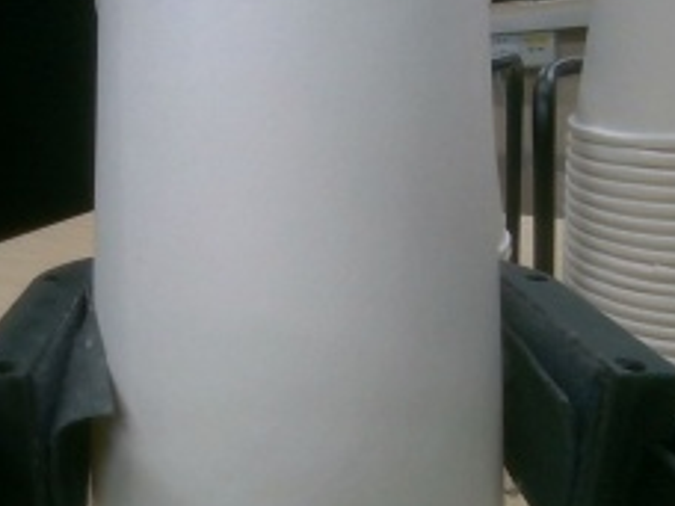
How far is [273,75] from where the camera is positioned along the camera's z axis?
2.68 inches

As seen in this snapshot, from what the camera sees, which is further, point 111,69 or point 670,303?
point 670,303

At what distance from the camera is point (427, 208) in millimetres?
74

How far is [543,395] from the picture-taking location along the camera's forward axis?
0.08m

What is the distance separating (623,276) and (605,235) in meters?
0.01

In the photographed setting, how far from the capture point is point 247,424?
0.07m

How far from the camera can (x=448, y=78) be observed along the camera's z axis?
0.251ft

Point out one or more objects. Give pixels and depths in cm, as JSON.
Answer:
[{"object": "cup", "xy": [300, 261], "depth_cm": 6.8}]

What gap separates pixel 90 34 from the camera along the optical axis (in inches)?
52.69

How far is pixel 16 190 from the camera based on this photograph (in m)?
1.26

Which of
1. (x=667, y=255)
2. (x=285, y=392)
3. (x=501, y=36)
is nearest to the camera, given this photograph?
(x=285, y=392)

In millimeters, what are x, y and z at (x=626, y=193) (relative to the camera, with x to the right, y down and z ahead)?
(87, -18, 214)

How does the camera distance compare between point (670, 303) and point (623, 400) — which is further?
point (670, 303)

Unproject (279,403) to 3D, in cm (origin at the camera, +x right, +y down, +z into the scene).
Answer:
(-0.6, 1.6, 6.8)

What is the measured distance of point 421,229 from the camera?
7.3 cm

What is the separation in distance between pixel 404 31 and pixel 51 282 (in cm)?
5.5

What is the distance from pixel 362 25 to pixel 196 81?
19mm

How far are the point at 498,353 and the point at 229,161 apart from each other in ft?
0.14
